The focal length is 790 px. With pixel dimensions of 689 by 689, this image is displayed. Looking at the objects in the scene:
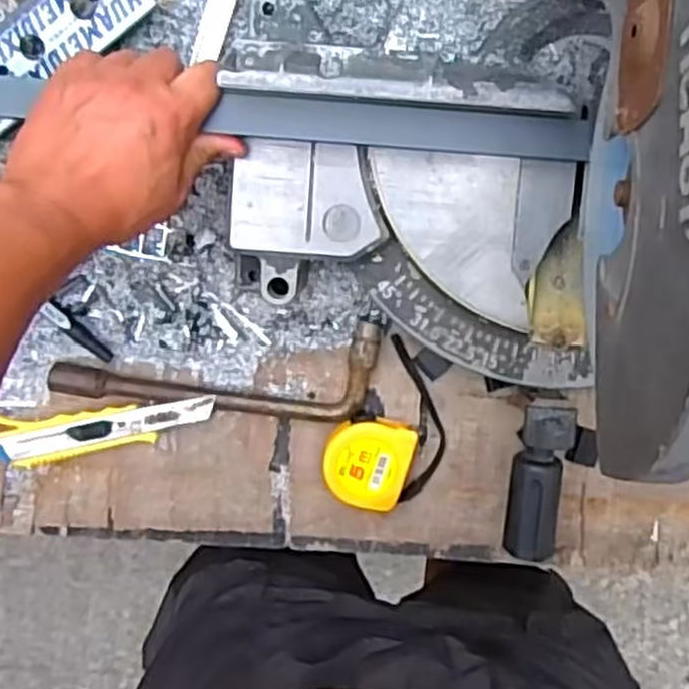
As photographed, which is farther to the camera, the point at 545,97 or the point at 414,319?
the point at 414,319

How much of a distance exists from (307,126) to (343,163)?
35 millimetres

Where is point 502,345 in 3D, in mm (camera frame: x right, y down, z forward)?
(116, 0, 579)

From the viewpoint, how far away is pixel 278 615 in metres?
0.670

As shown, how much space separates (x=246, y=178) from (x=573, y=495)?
14.24 inches

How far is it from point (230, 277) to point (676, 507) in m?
0.408

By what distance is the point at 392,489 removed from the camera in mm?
630

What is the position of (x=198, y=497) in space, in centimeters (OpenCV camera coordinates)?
(-11.7, 12.2, 67.1)

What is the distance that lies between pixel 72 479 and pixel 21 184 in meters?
0.295

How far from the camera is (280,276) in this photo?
567 mm

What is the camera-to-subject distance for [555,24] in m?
0.490

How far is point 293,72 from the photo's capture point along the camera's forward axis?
1.545ft

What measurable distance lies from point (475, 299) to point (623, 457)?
0.213 meters

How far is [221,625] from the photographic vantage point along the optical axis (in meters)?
0.663

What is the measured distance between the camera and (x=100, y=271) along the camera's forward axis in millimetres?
649

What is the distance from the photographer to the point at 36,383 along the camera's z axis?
66.9 centimetres

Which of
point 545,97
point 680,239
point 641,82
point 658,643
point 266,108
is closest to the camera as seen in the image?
point 680,239

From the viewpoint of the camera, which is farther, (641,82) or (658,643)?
(658,643)

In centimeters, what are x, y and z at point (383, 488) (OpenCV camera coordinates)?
(3.1, 11.0, 62.9)

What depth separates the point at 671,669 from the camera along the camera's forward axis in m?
1.445

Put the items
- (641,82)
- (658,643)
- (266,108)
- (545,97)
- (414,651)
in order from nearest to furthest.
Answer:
(641,82), (545,97), (266,108), (414,651), (658,643)

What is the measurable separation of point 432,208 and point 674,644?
1.210 m
